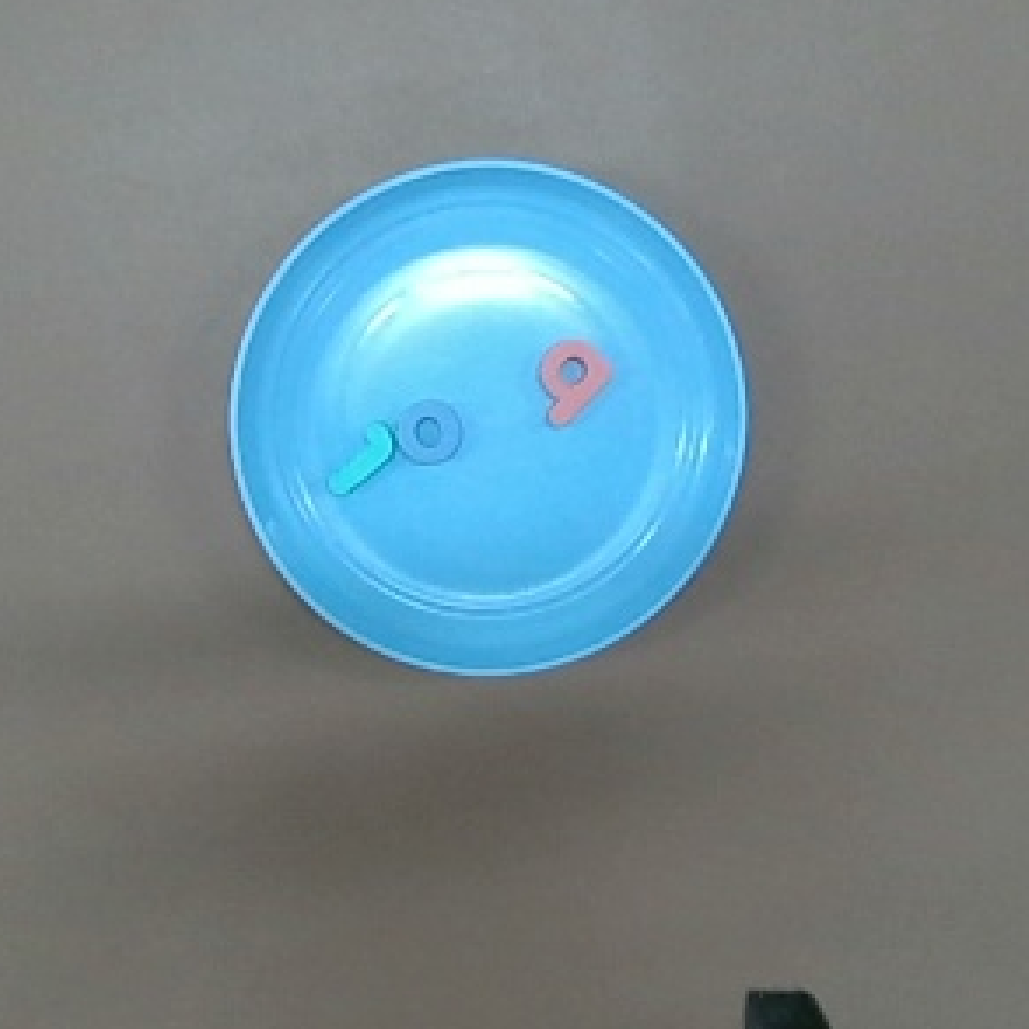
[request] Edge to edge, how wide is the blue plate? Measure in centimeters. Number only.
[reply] 20
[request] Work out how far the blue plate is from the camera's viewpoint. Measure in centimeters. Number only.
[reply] 54
